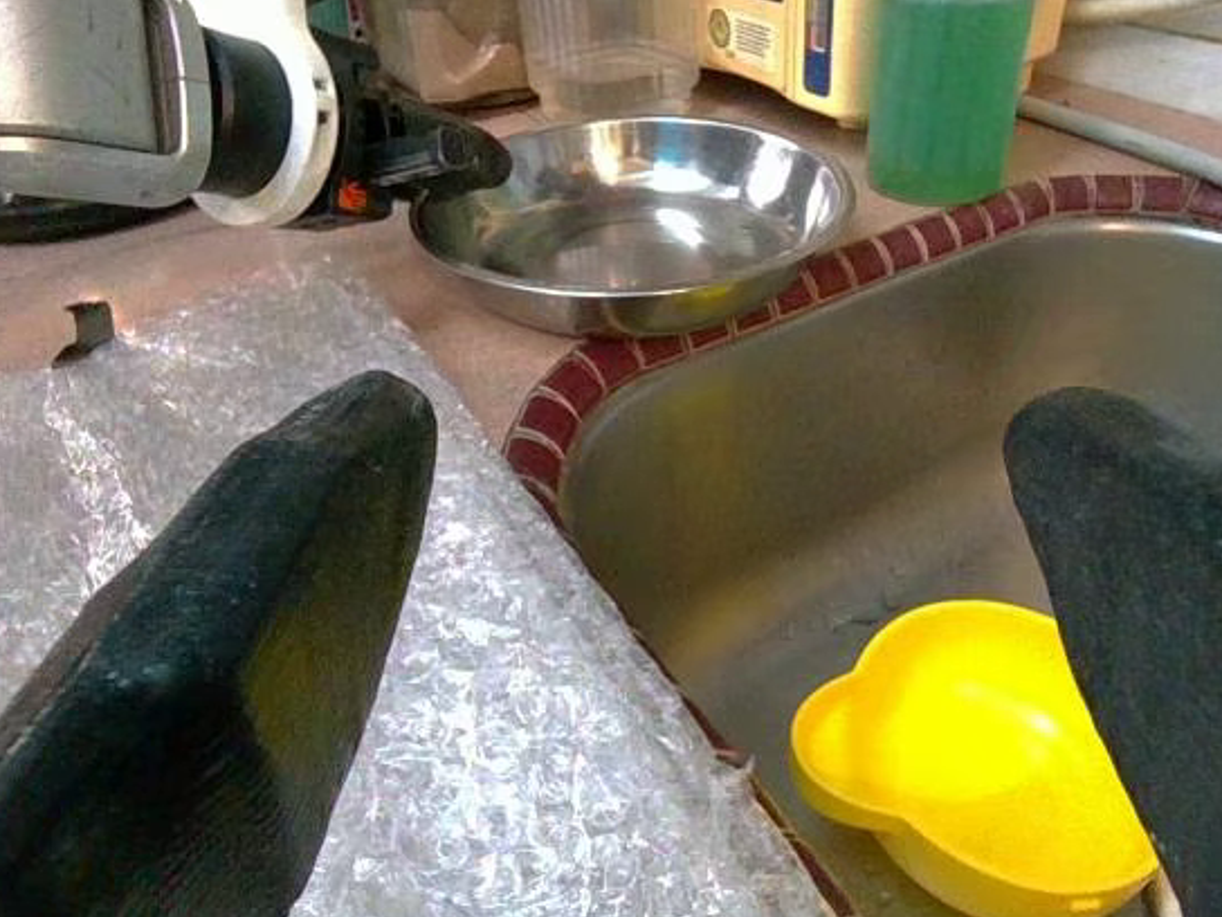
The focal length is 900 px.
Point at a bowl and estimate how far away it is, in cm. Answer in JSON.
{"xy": [636, 228], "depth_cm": 37.5}
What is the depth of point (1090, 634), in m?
0.084
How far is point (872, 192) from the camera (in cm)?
39.5
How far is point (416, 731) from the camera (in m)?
0.160
